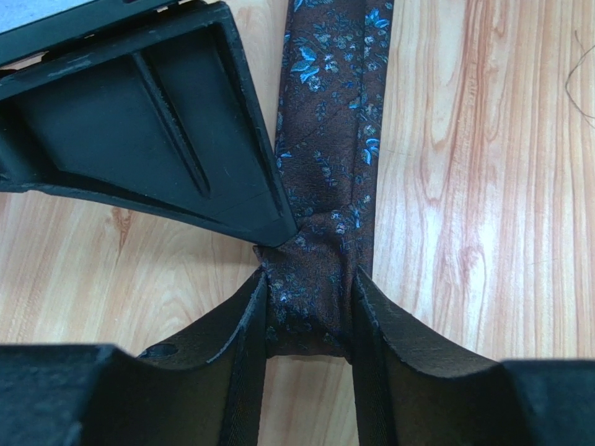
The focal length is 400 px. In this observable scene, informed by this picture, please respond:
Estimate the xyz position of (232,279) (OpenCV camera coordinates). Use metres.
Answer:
(-0.026, 0.023, 0.164)

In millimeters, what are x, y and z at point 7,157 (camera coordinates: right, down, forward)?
(-67, -15, 95)

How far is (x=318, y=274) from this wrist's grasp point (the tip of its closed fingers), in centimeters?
1.8

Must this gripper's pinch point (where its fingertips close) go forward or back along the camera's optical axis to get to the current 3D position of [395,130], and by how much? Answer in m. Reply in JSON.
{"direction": "forward", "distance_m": 0.021}

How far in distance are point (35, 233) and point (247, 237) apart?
0.351 feet

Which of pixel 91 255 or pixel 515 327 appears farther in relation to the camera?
pixel 91 255

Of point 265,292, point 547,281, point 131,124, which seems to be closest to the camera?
point 131,124

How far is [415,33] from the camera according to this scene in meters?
0.18

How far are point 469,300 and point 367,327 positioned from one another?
0.07 metres

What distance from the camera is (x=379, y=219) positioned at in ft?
0.53

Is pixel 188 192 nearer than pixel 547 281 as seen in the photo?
Yes

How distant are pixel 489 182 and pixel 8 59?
15.7cm

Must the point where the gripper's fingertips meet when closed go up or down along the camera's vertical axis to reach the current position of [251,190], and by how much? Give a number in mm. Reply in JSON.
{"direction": "up", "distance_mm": 31}

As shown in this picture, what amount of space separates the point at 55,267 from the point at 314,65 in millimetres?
137

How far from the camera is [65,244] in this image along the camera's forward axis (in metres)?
0.18

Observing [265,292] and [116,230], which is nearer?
[265,292]

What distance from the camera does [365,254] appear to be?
0.14m

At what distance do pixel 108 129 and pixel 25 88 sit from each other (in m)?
0.02

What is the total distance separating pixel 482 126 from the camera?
0.544 feet

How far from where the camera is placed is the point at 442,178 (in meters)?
0.16

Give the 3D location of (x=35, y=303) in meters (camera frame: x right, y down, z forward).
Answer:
(-0.110, 0.034, 0.172)

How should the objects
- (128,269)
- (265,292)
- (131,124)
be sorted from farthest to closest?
1. (128,269)
2. (265,292)
3. (131,124)

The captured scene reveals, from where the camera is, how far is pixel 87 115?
0.338 ft

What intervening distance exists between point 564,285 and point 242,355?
0.13 meters

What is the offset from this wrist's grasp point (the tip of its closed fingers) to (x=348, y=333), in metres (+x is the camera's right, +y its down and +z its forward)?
(0.011, 0.016, -0.019)

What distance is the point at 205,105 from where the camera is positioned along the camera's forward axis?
4.38 inches

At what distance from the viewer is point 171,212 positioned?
0.12m
